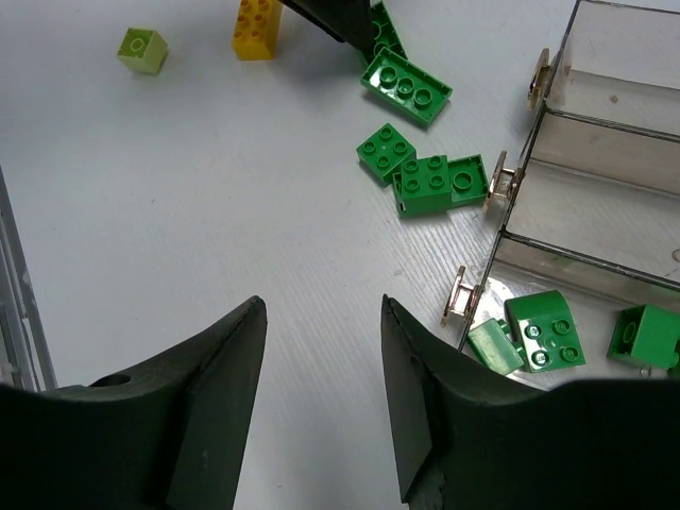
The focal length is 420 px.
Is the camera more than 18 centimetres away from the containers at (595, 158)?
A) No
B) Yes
B) Yes

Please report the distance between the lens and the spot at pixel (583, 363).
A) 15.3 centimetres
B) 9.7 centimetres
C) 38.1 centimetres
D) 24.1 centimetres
D) 24.1 centimetres

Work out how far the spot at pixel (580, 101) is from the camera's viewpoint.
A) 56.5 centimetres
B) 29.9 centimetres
B) 29.9 centimetres

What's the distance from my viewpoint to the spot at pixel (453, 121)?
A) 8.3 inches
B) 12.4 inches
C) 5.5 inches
B) 12.4 inches

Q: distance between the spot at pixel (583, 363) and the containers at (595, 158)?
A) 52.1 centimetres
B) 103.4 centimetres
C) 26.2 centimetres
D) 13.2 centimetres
D) 13.2 centimetres

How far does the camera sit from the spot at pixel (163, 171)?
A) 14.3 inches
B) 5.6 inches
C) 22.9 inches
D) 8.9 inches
A) 14.3 inches

